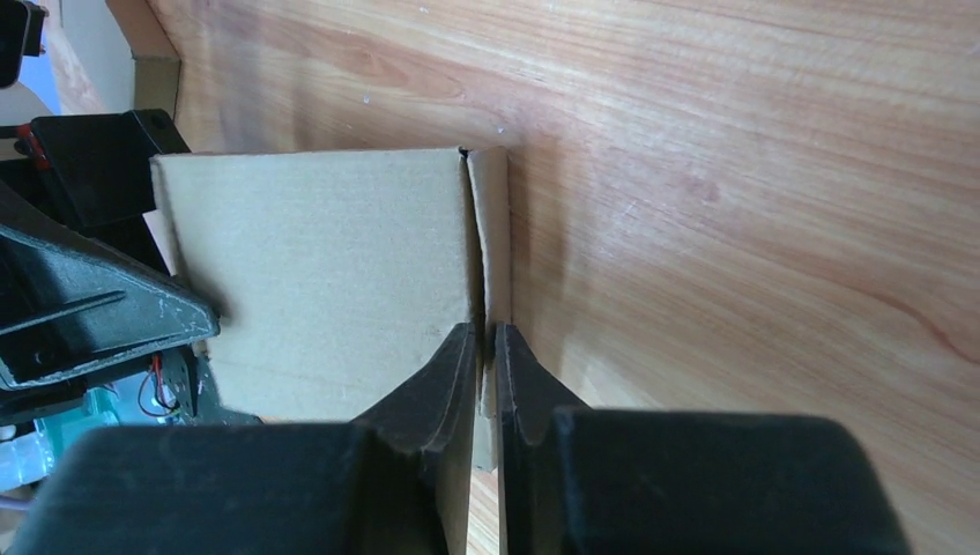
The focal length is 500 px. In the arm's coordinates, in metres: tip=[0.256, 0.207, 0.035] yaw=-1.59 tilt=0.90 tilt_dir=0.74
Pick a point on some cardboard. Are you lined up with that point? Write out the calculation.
Cardboard: at (341, 248)
Spot straight below the gripper: (517, 312)
Offset right in the image ≈ -0.041 m
Offset up in the image ≈ 0.023 m
Image right, in the arm's axes = (cos(yaw), sin(yaw)) = (cos(-1.59), sin(-1.59)) = (-0.019, -1.000)
Image up, in the arm's axes = (-sin(yaw), cos(yaw)) = (1.000, -0.019)
Move = offset right × image right + offset up × image up = -0.041 × (-0.019, -1.000) + 0.023 × (1.000, -0.019) = (0.024, 0.041) m
Goal = tip + move = (0.256, 0.207) + (0.024, 0.041) = (0.280, 0.248) m
Length of the move = √(0.024² + 0.041²) = 0.048 m
Lined up (within 0.02 m)? 0.048 ≥ 0.02, so no
